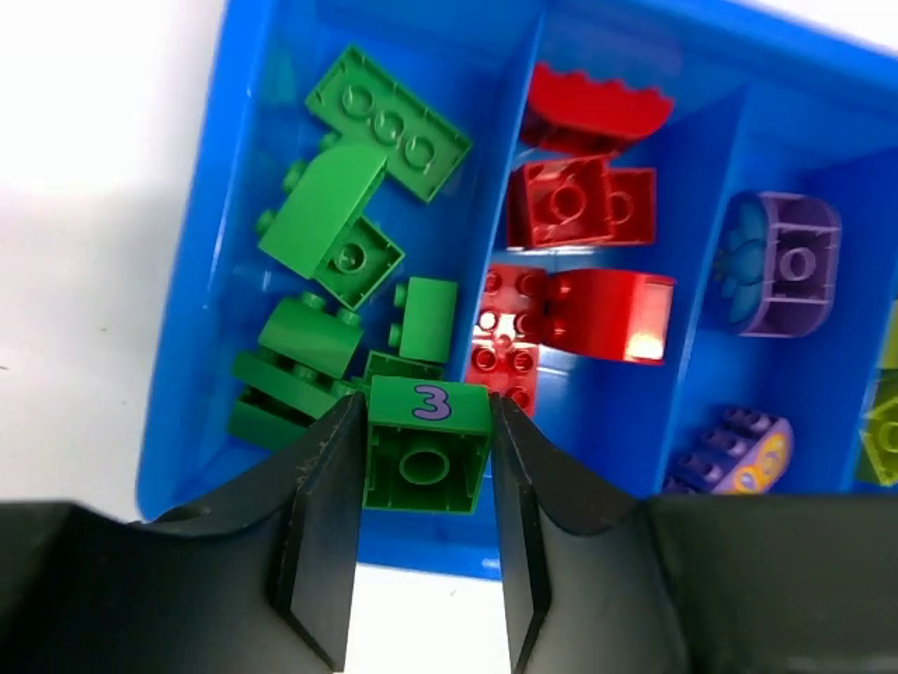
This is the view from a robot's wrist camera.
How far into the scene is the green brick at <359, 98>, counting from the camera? 220 millimetres from the camera.
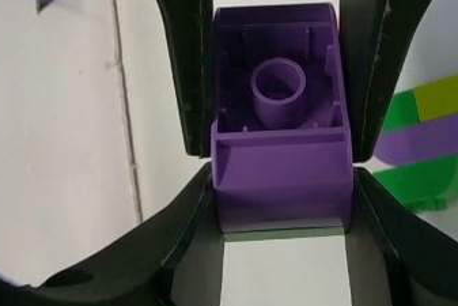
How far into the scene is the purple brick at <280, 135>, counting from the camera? 123 millimetres from the camera.
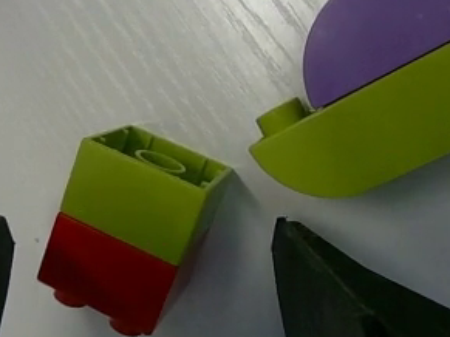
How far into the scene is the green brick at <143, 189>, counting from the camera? 137 millimetres from the camera.
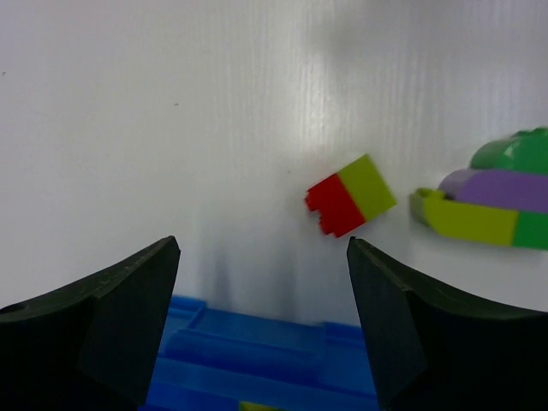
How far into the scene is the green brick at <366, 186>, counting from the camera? 181 millimetres from the camera.
